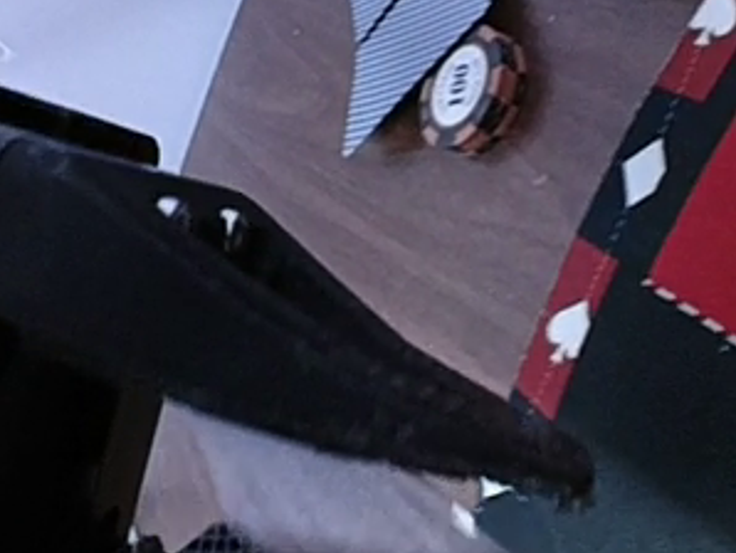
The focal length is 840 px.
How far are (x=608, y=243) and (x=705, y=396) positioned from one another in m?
0.05

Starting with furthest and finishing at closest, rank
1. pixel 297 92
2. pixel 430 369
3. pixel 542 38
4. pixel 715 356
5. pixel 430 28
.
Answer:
pixel 297 92 → pixel 430 28 → pixel 542 38 → pixel 715 356 → pixel 430 369

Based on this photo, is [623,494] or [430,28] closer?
[623,494]

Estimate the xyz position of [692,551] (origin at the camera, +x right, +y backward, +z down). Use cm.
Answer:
(6.4, -15.7, 5.8)

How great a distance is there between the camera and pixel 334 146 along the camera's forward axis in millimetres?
336

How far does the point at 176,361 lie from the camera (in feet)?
0.30

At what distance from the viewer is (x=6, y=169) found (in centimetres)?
8.9

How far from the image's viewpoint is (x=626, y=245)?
0.620 feet

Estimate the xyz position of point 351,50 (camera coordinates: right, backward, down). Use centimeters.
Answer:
(-0.7, -34.1, -9.4)

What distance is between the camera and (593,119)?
8.22 inches

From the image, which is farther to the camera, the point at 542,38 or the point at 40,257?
the point at 542,38

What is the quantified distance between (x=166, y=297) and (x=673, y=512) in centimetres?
12.1

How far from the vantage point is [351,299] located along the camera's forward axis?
12.9 centimetres

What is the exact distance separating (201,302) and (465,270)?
16.1 centimetres

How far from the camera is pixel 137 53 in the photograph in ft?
1.72

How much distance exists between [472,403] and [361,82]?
232mm

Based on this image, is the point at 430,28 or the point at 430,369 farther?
the point at 430,28

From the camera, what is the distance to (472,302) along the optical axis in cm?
23.9

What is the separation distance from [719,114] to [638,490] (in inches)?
3.33

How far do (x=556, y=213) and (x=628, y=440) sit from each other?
66 millimetres

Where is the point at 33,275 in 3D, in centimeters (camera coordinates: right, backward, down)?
(-3.7, -8.9, 0.1)

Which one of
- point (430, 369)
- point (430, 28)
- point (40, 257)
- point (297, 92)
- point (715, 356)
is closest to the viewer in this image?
point (40, 257)

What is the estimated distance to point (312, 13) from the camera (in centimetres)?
38.6
